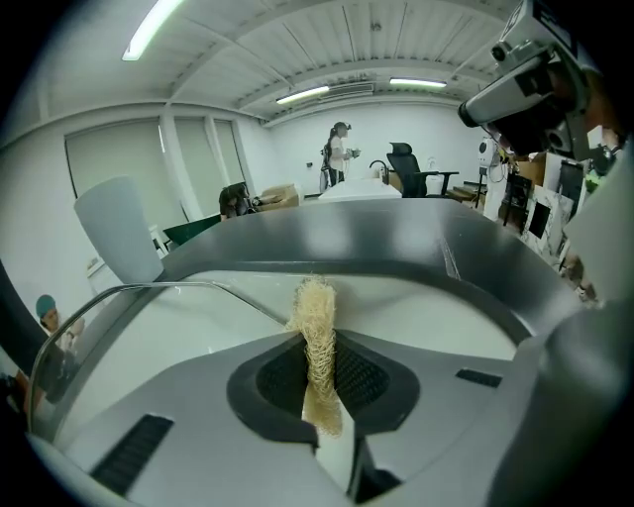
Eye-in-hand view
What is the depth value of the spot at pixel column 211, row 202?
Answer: I'd estimate 2577 mm.
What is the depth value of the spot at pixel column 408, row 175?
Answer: I'd estimate 1419 mm.
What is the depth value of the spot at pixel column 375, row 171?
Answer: I'd estimate 3698 mm.
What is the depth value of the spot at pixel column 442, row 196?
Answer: I'd estimate 1332 mm.
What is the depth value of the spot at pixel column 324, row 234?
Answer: I'd estimate 146 mm.
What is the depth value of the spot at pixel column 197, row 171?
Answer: I'd estimate 2189 mm.
